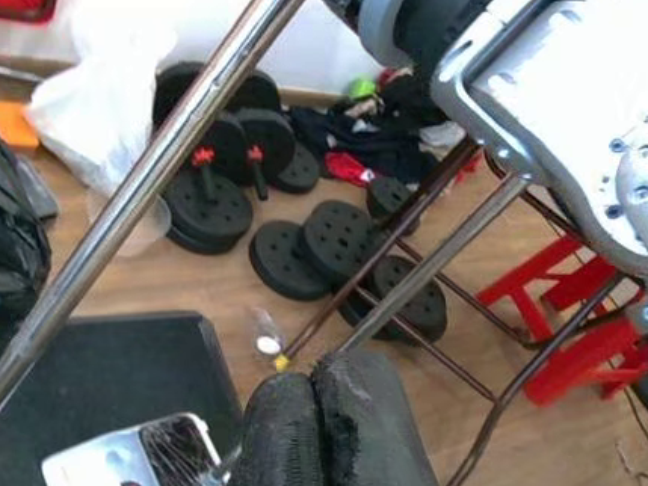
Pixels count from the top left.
What's the distance from my viewpoint to the spot at pixel <215, 198>?
[1] 128 centimeters
[2] 80 centimeters
1

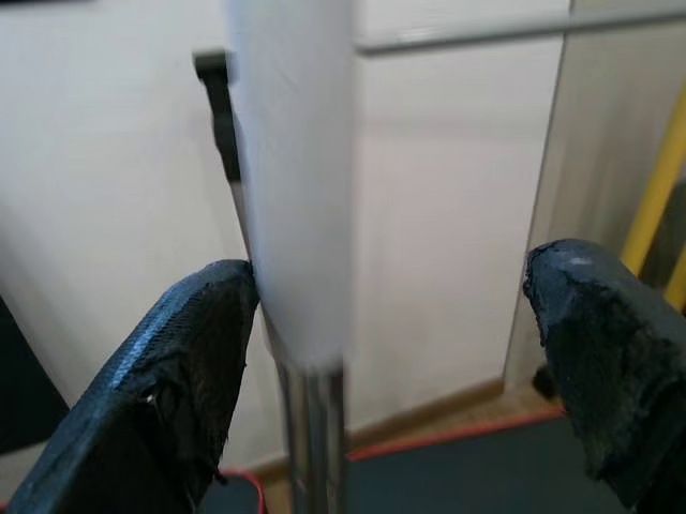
What's the distance from my viewpoint to the spot at pixel <635, 464>?
[1] 11 centimeters
[2] 7 centimeters
2

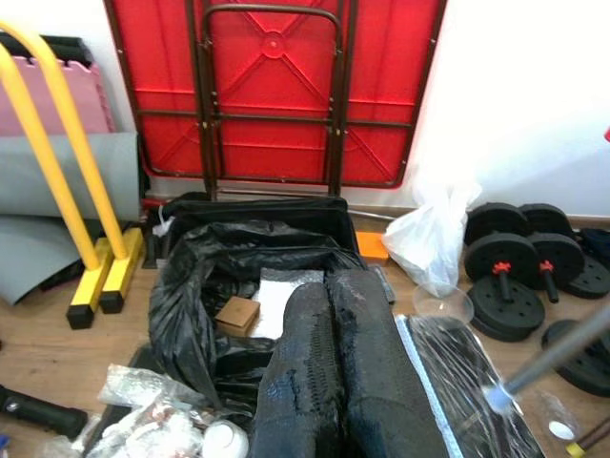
What's the distance from my viewpoint to the spot at pixel <202, 82>?
[1] 50 centimeters
[2] 103 centimeters
2

